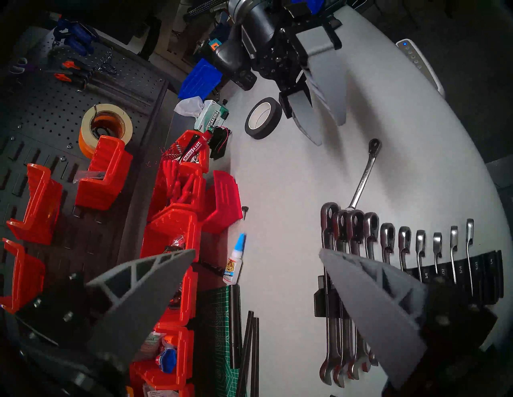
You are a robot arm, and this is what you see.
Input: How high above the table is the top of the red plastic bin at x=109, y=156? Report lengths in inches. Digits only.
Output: 12
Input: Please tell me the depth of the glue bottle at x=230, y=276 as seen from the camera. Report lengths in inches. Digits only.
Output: 16
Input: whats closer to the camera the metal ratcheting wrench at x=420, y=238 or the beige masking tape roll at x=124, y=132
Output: metal ratcheting wrench
